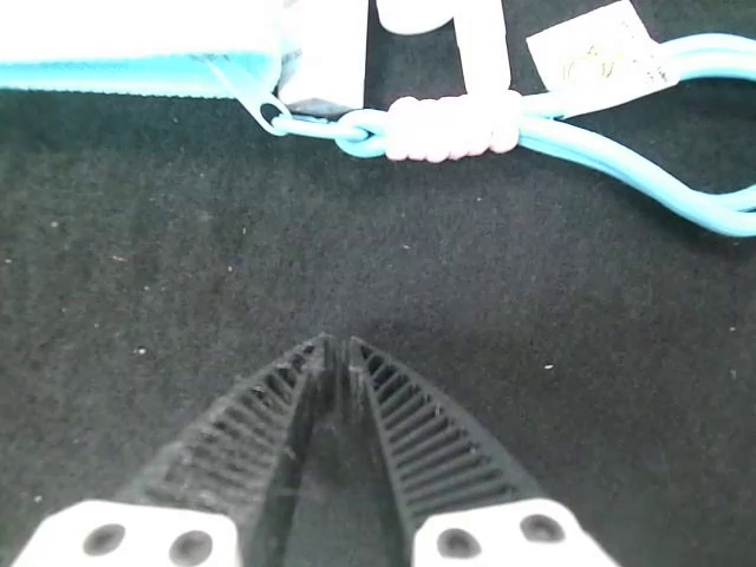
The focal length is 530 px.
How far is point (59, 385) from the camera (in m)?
0.139
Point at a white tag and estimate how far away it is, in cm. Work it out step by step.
Location: (599, 58)
Endpoints: (545, 83), (653, 40)
Size in the image = √((653 - 545)² + (83 - 40)²) = 116 px
Physical size ≈ 3.1 cm
Distance from the camera = focal length × physical size / size in the image = 530 × 3.1 / 116 = 14.2 cm
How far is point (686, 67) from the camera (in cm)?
14.2
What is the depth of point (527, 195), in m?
0.142
